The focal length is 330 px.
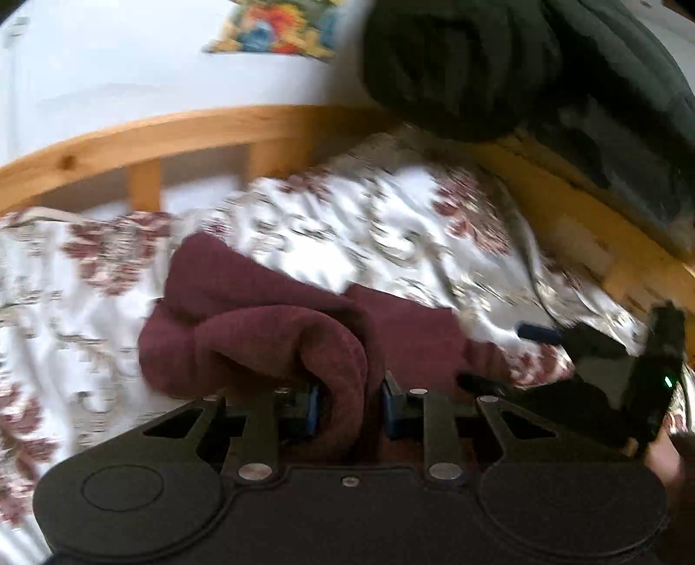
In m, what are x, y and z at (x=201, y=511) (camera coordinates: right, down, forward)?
(-0.026, 0.037, 0.045)

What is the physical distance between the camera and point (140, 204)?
364mm

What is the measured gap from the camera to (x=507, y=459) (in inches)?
2.37

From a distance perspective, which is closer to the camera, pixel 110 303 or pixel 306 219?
pixel 110 303

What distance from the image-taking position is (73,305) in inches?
10.77

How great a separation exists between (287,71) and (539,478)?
58.6 centimetres

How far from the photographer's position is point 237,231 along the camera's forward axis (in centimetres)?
40.3

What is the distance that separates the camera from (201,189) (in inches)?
17.16

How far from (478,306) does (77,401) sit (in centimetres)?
44.9

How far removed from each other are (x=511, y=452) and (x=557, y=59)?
41.1 centimetres

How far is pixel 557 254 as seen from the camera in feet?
1.519

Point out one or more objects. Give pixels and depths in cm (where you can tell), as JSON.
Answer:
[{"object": "wooden side rail", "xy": [577, 226], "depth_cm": 43.4}, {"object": "maroon knit garment", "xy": [269, 330]}, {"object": "dark garment", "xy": [499, 65], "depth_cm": 25.4}, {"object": "flowered bedspread", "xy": [391, 226], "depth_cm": 42.2}]

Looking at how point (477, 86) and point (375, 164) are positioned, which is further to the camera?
point (375, 164)

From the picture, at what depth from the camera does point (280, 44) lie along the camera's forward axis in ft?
1.309

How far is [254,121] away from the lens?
40.3cm

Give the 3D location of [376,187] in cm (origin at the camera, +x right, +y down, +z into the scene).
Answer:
(3.8, -15.9, 44.1)

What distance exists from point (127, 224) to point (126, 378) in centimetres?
21.4

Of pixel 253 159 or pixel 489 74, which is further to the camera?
pixel 253 159
